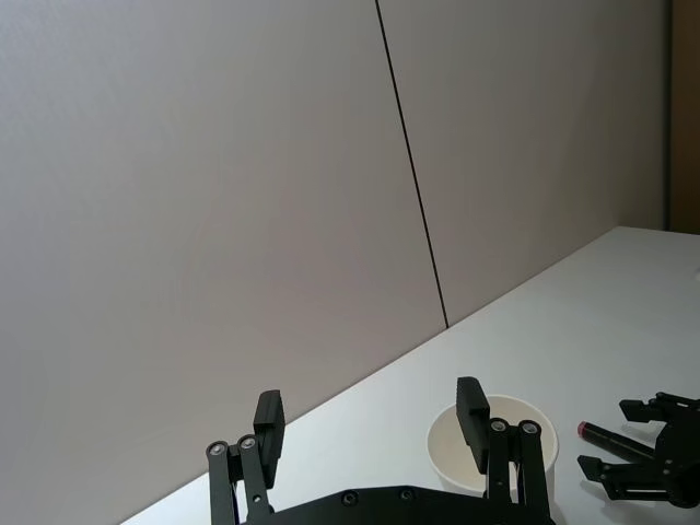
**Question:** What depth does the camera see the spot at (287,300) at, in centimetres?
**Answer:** about 51.0 cm

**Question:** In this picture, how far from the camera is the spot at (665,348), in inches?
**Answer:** about 19.4 in

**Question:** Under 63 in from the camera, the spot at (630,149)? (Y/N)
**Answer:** Y

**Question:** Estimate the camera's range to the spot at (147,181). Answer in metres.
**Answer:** about 0.415 m

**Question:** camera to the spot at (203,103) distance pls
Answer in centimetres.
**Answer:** about 42.8 cm

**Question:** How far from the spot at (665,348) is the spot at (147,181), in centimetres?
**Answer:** about 59.3 cm

